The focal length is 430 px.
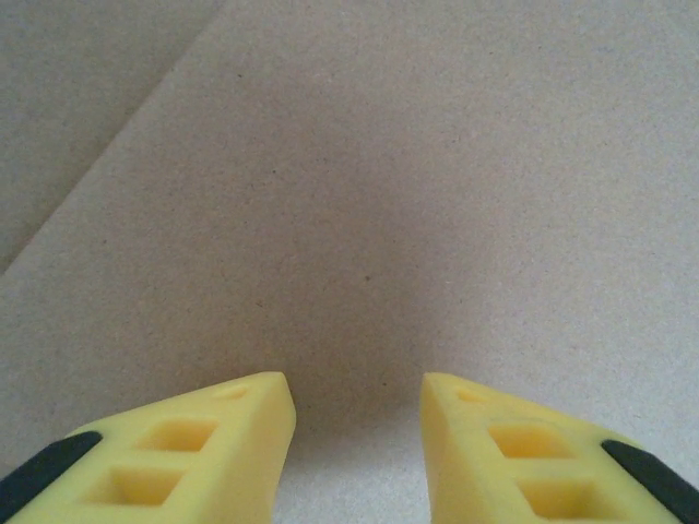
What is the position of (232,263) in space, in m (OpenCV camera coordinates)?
(-0.023, 0.001, 0.085)

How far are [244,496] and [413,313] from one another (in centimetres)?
4.9

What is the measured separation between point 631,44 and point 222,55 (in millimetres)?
91

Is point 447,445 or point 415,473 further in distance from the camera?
point 415,473

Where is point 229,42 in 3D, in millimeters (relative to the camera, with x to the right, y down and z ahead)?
(-22, -41, 79)

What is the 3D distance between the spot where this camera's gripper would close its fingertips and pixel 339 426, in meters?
0.008

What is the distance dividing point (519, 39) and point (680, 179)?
56 millimetres

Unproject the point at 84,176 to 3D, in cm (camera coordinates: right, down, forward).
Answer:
(-4.8, -1.5, 7.7)

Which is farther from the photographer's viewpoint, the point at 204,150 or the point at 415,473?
the point at 415,473

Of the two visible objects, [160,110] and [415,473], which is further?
[415,473]

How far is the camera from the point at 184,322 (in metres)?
0.085

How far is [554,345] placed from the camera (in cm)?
10.5

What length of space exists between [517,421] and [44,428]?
8.8 centimetres

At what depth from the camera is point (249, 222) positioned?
0.085 metres

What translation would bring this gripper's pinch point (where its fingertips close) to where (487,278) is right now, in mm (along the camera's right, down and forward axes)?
(31, -25, 3)

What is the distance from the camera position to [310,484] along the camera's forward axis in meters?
0.096

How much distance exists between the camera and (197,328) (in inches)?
3.37

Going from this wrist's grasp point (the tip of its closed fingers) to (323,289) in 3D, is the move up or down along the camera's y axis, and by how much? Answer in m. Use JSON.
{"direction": "up", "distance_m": 0.023}

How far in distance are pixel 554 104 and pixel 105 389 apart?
11.2 centimetres

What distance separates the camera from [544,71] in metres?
0.094

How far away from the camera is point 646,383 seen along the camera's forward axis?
0.113m

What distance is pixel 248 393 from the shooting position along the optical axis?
3.09 inches

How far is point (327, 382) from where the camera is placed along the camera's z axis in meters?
0.093

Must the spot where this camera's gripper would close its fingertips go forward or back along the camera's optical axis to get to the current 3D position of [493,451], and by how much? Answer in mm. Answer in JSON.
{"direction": "back", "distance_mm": 34}
